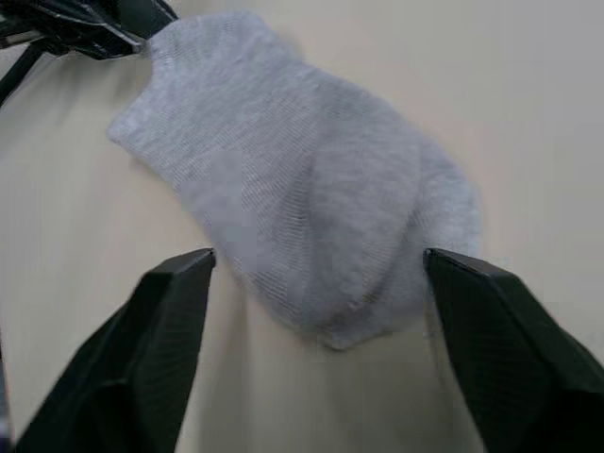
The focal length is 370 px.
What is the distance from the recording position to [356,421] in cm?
9.8

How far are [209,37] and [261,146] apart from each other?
0.263 feet

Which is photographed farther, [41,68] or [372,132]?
[41,68]

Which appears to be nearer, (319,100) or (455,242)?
(455,242)

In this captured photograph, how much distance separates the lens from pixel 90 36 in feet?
0.608

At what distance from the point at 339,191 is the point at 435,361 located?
52 mm

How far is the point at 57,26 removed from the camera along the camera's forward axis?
0.187 m

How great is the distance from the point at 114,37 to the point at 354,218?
0.162 meters

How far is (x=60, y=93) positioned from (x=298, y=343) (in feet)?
0.960

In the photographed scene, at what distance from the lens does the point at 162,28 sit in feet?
0.604

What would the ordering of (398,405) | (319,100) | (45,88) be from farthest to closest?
1. (45,88)
2. (319,100)
3. (398,405)

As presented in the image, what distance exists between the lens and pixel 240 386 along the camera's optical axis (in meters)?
0.118

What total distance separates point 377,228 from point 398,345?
0.033 metres

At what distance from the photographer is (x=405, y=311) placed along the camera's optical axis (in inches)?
4.02

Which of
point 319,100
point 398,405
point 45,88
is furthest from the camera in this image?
point 45,88

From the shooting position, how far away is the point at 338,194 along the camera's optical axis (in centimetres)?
10.5

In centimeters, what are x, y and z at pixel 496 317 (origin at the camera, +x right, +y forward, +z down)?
(3.6, 6.7, 1.7)

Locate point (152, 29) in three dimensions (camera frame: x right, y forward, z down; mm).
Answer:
(-76, 187, -99)

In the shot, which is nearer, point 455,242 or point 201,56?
point 455,242

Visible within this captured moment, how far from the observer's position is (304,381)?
0.357 feet

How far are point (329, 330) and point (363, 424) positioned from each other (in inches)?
1.02

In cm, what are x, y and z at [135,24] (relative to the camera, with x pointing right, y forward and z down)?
(-8.3, 18.3, -10.0)

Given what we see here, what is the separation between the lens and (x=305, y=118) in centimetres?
13.9
